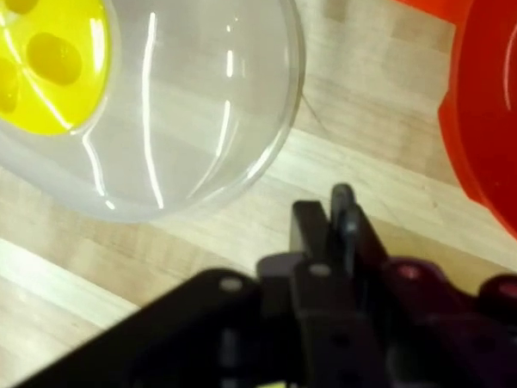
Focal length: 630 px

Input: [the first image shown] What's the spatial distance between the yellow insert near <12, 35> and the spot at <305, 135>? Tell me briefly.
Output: Somewhere around 5.5 inches.
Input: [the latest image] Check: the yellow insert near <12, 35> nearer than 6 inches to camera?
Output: No.
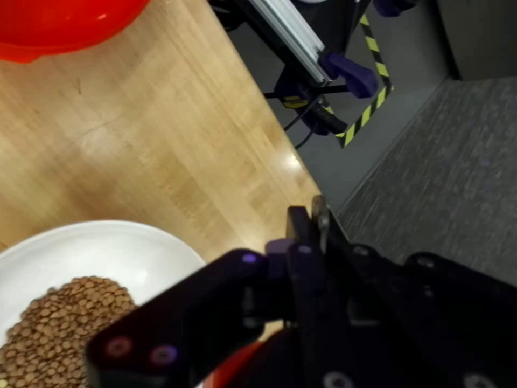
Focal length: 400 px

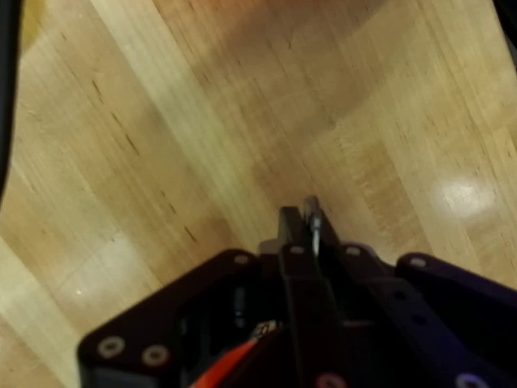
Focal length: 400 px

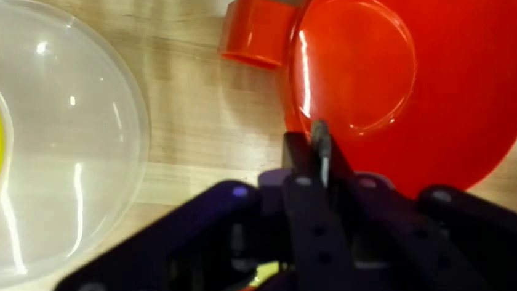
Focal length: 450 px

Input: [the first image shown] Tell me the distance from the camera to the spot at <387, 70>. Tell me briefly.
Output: Depth: 10.7 inches.
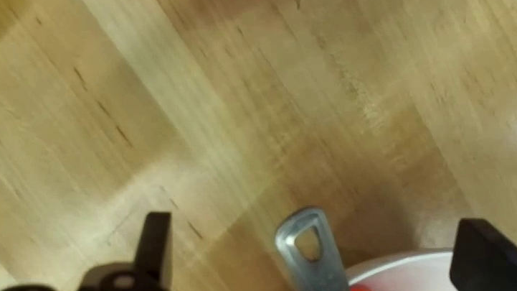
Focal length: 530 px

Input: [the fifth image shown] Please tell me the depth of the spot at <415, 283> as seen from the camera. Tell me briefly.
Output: It's roughly 10.4 inches from the lens.
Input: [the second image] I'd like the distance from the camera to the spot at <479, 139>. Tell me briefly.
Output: Its depth is about 98.9 inches.
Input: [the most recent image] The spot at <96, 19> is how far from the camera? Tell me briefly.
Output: Somewhere near 9.0 inches.
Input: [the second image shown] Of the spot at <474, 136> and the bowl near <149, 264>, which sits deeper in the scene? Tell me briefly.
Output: The spot at <474, 136>, I'd say.
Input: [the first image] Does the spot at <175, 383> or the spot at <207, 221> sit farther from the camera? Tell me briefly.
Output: The spot at <207, 221> is the farther one.
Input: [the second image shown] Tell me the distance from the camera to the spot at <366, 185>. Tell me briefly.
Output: I'd say 77.2 inches.
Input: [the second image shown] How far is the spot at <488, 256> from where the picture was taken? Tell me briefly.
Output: About 111.5 inches.
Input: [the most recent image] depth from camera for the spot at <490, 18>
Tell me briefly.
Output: Its depth is about 10.9 inches.
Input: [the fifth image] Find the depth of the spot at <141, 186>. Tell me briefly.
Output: It's roughly 9.8 inches from the lens.
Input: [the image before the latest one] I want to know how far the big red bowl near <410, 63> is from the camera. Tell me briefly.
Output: About 12.3 inches from the camera.
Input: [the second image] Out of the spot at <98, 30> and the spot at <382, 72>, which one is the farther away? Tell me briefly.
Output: It would be the spot at <382, 72>.
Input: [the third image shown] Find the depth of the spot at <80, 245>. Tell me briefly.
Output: The spot at <80, 245> sits about 8.3 inches away.
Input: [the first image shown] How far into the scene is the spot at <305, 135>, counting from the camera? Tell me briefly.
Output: Maybe 11.6 inches.
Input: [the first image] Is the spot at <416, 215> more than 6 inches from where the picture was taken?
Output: Yes.
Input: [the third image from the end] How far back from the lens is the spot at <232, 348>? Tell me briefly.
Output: The spot at <232, 348> sits about 4.6 inches away.
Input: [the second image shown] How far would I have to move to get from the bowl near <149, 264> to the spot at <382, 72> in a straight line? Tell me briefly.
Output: The distance is about 74.2 inches.
